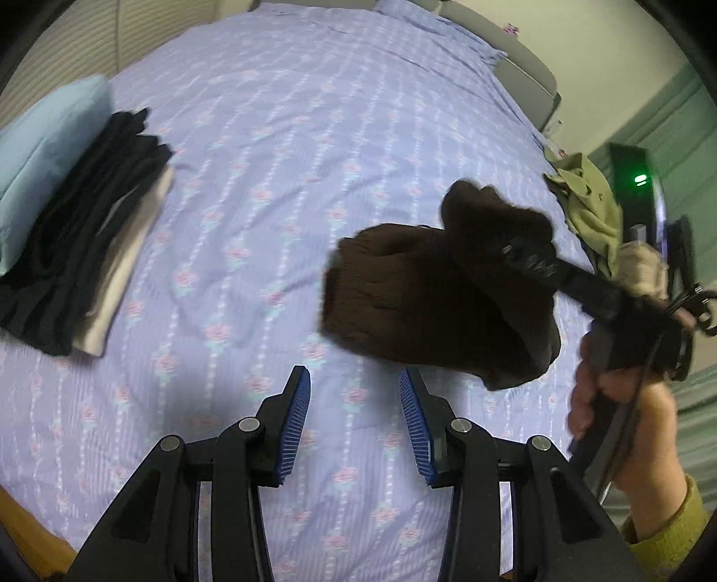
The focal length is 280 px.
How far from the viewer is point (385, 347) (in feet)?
0.880

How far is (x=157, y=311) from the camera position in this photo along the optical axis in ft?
0.746

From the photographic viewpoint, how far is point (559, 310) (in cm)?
48.1

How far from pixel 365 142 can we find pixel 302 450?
0.449m

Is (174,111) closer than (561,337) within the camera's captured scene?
Yes

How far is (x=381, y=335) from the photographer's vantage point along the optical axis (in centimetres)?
26.7

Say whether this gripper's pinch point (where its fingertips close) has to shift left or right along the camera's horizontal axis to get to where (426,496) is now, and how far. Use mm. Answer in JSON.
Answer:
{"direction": "right", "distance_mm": 83}

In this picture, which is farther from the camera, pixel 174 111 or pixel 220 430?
pixel 174 111

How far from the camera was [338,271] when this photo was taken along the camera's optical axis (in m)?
0.300

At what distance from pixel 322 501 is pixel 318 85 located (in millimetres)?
679

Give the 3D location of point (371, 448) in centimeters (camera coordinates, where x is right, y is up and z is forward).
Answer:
(1.5, -15.2, 26.5)

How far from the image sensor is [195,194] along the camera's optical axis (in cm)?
27.9

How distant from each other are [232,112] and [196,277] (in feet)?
0.983

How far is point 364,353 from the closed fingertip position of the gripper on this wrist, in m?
0.166

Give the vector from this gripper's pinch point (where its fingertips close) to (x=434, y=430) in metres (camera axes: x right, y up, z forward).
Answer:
(0.025, -0.005, -0.051)

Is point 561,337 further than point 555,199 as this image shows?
No

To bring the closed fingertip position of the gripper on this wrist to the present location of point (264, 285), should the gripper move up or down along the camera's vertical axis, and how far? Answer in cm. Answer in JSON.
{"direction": "up", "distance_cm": 5.4}

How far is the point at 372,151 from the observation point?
0.403 meters

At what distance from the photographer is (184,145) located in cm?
29.1

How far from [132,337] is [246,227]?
0.575 ft

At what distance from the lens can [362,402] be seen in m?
0.277

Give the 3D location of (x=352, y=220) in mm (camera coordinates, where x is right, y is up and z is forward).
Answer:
(-5, 107, 343)

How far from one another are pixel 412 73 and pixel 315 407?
0.927 m

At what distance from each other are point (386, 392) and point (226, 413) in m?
0.167

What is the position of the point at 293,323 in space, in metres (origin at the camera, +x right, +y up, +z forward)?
(-0.064, -0.019, 0.278)

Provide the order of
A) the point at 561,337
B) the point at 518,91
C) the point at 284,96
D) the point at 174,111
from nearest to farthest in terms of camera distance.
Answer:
the point at 174,111
the point at 284,96
the point at 561,337
the point at 518,91

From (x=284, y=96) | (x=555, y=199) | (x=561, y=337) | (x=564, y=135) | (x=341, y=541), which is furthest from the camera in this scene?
(x=564, y=135)
